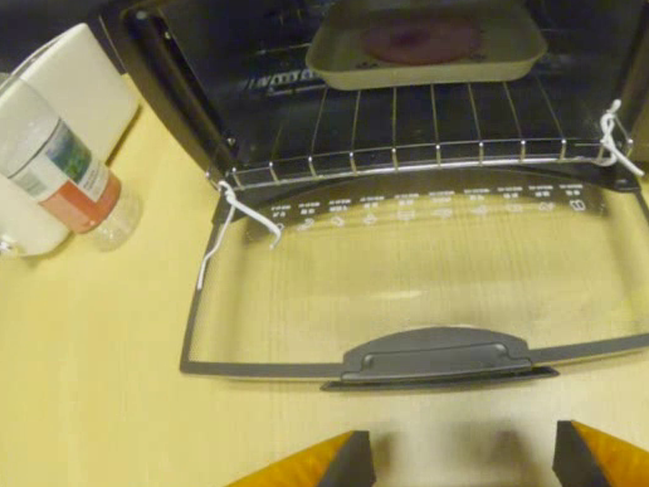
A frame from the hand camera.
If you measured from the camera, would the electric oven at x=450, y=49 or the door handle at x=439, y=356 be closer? the door handle
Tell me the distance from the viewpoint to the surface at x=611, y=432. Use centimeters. 14.9 cm
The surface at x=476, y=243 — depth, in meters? 0.232 m
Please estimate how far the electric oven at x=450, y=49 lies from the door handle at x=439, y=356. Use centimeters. 23.4 cm
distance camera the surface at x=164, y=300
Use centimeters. 28.2 cm
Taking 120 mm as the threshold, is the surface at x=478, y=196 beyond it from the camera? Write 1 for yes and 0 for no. 1
